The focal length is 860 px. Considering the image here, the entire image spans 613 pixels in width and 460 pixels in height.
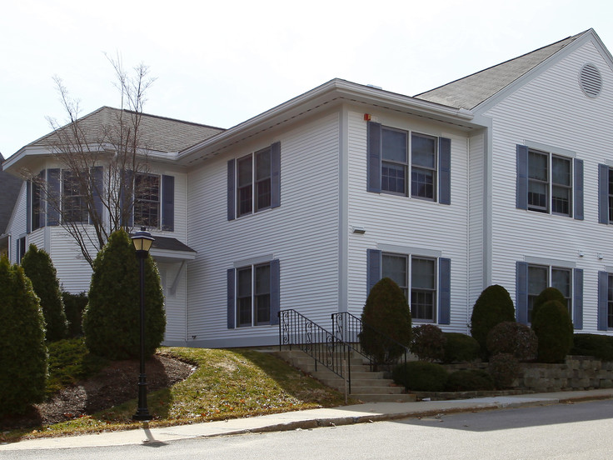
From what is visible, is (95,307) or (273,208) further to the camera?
(273,208)

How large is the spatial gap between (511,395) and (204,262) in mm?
9958

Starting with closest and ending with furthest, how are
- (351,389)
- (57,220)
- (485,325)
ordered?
(351,389)
(485,325)
(57,220)

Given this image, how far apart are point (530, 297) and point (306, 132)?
7.29 meters

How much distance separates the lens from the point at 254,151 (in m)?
22.8

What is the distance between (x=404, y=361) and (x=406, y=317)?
36.2 inches

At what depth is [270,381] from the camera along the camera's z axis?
16.7m

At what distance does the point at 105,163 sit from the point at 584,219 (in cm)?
1322

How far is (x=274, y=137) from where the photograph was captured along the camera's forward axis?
2208 cm

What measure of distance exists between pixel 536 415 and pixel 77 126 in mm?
13905

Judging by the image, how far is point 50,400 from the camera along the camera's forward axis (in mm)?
15113

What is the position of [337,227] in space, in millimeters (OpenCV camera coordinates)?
(712, -49, 19552)

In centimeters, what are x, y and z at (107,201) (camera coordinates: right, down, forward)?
(-512, -74, 2235)

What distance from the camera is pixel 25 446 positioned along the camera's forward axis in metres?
12.2

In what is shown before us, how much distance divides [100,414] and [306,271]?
724 centimetres

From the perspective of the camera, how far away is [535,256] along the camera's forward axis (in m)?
22.4

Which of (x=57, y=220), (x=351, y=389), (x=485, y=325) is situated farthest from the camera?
(x=57, y=220)

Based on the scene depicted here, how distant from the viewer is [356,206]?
64.3ft

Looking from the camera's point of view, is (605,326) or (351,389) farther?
(605,326)

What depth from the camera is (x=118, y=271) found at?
17.4 m

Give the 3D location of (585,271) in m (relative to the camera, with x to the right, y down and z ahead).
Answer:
(7.70, 1.14, 23.57)

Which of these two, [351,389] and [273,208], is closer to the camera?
[351,389]

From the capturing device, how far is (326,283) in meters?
19.8
